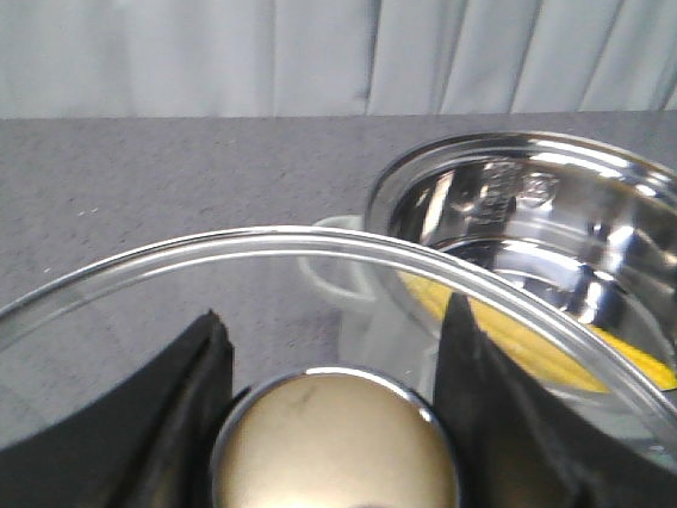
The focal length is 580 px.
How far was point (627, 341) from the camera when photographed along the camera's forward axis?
0.41m

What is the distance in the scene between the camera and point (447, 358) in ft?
0.40

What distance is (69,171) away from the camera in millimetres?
593

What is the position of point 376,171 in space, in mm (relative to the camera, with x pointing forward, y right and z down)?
(623, 40, -89)

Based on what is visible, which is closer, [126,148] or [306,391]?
[306,391]

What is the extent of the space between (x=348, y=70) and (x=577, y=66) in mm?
289

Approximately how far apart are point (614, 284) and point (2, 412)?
42.1 centimetres

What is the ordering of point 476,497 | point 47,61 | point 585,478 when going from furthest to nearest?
point 47,61 > point 476,497 > point 585,478

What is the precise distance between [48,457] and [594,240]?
0.42m

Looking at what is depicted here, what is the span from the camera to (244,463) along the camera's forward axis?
0.09 meters

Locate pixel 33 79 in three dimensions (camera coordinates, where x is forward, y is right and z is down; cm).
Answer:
(63.5, -32.9, -18.9)

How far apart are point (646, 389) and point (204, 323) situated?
0.13 metres

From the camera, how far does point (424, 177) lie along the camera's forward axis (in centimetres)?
38.8

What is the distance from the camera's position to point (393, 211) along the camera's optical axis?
0.36 metres

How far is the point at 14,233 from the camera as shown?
0.52 metres

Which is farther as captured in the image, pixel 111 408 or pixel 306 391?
pixel 306 391

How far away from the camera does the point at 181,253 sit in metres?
0.18
